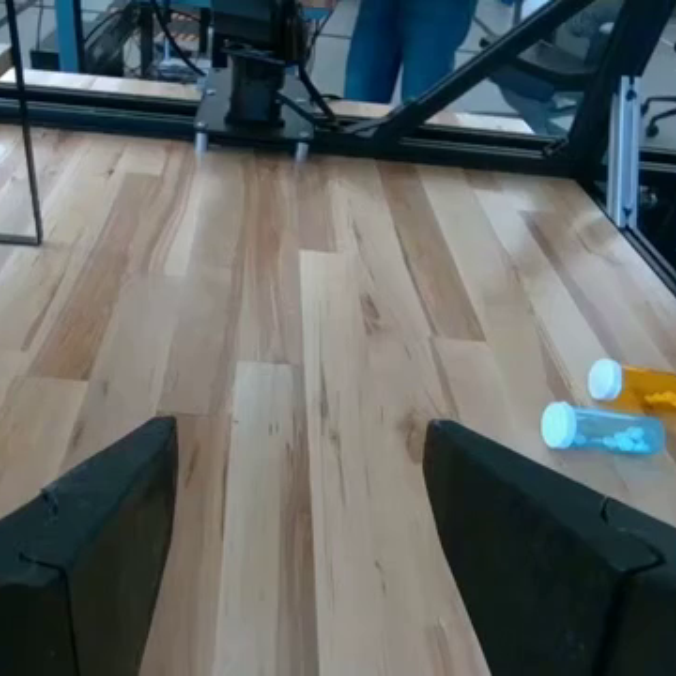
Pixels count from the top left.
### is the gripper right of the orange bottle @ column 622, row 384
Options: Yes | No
No

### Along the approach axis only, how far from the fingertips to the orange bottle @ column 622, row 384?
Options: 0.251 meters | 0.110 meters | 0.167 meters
0.251 meters

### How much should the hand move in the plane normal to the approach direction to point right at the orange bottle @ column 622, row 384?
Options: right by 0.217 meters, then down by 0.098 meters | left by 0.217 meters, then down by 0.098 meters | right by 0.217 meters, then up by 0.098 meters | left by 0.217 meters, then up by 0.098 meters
right by 0.217 meters, then down by 0.098 meters

